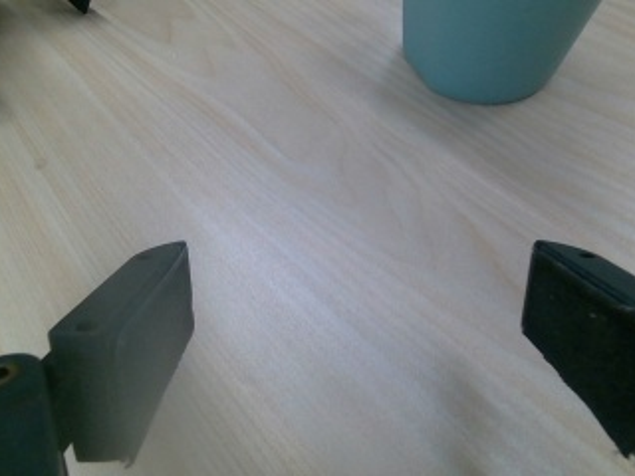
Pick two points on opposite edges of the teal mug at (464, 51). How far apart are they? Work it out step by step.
Actual size ≈ 6.7 cm
Edge pixels: (405, 51), (566, 51)
Apparent size = 566 - 405 = 161 px
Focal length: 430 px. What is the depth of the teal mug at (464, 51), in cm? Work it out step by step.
Depth = focal length × actual size / apparent size = 430 × 6.7 / 161 = 17.9 cm
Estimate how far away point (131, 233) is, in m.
0.166
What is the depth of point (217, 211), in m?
0.169
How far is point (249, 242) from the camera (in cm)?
16.1
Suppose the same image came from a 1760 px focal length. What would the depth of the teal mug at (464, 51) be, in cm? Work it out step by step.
Depth = focal length × actual size / apparent size = 1760 × 6.7 / 161 = 73.2 cm
